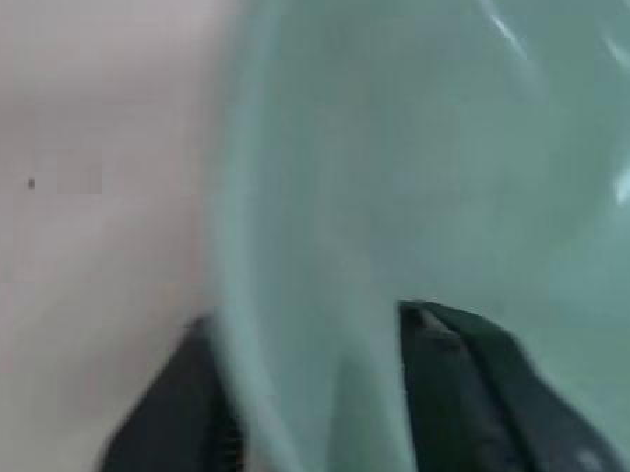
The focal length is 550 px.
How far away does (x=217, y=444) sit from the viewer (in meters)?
0.065

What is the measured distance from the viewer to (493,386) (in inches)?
2.65

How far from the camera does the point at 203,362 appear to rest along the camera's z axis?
0.070 m

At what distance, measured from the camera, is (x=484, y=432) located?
6.4 cm

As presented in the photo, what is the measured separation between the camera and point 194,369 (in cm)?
6.9
